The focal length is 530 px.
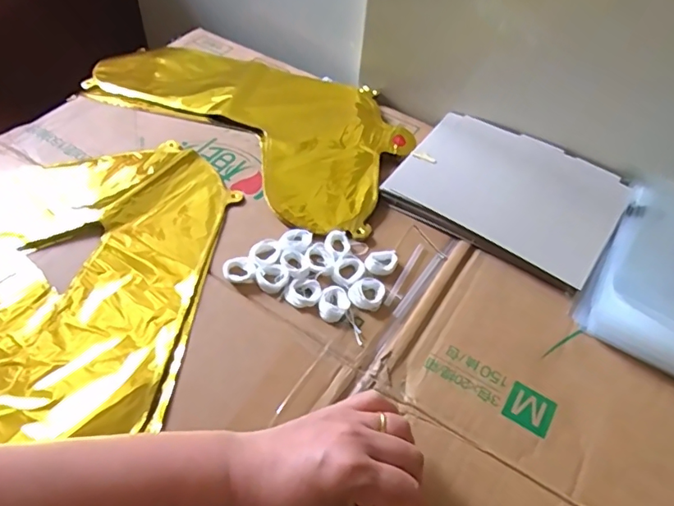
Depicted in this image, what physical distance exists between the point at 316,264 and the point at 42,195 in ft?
0.907

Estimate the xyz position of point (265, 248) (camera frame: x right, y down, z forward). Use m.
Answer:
(-0.065, -0.004, 0.477)

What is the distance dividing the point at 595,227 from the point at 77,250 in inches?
19.19

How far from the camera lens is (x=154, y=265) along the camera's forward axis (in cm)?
46.2

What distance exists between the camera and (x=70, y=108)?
62.5cm

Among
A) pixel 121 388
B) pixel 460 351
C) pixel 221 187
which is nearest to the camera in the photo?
pixel 121 388

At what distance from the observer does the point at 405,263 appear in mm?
487

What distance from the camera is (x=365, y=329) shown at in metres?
0.439

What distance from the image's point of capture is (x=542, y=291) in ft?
1.580

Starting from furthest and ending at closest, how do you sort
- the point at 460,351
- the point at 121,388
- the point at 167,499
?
the point at 460,351
the point at 121,388
the point at 167,499

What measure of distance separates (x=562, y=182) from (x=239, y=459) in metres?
0.434

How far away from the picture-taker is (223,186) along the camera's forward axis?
538 mm

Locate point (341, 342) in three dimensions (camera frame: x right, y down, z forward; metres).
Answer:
(0.004, 0.073, 0.428)

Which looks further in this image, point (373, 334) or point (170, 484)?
point (373, 334)

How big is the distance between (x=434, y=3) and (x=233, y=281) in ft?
1.348

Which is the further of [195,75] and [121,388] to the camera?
[195,75]

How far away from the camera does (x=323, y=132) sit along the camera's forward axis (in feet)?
1.942

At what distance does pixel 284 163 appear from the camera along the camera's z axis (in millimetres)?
565

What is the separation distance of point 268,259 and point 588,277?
0.945 ft

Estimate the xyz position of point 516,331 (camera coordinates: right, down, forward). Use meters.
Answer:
(0.151, 0.066, 0.451)

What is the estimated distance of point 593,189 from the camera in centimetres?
55.7

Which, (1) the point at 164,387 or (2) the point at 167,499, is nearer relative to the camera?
(2) the point at 167,499

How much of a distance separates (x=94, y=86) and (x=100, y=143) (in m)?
0.118
